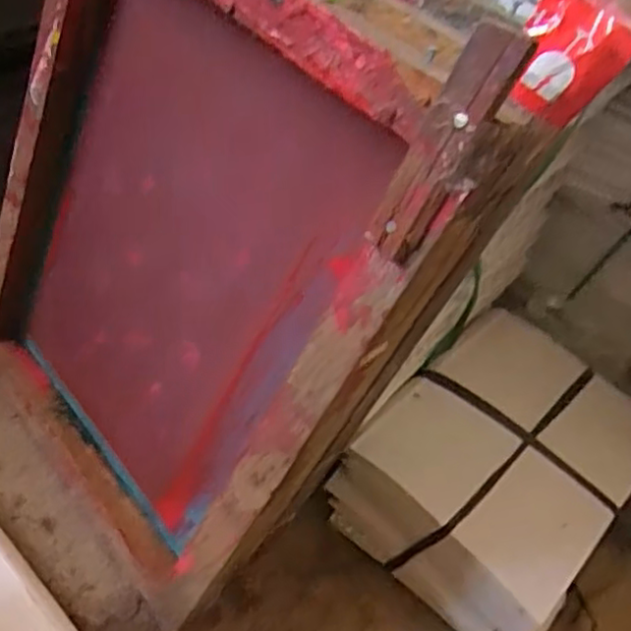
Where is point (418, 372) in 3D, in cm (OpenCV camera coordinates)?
(9.7, 5.6, 68.6)

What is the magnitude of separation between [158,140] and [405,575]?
1.408ft

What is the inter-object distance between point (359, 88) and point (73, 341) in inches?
16.20

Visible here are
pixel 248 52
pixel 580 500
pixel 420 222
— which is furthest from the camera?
pixel 580 500

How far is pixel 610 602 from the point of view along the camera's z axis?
0.671 meters

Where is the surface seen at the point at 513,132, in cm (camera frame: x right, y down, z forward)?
(8.4, -8.0, 30.6)

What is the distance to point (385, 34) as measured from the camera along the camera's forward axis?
0.352 metres

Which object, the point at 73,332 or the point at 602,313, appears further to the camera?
the point at 602,313

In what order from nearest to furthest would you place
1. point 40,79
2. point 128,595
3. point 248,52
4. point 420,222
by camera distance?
point 420,222 → point 248,52 → point 40,79 → point 128,595

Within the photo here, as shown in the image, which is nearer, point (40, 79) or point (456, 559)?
point (40, 79)

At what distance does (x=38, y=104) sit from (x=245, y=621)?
46.4 cm

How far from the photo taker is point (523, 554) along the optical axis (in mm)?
578

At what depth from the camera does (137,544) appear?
0.566 m

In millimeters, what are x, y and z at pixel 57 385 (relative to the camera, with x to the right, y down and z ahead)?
(-253, 69, 634)

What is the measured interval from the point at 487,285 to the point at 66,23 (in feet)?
1.451

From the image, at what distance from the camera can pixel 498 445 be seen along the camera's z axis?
0.628 m

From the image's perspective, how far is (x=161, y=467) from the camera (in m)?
0.564

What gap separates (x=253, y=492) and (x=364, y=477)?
0.185 meters

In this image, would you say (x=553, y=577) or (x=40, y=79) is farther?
(x=553, y=577)

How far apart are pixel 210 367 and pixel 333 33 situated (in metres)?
0.255

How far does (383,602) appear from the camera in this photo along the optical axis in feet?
2.021

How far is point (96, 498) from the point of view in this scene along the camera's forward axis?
0.575 metres

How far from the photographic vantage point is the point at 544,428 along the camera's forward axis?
0.654 m
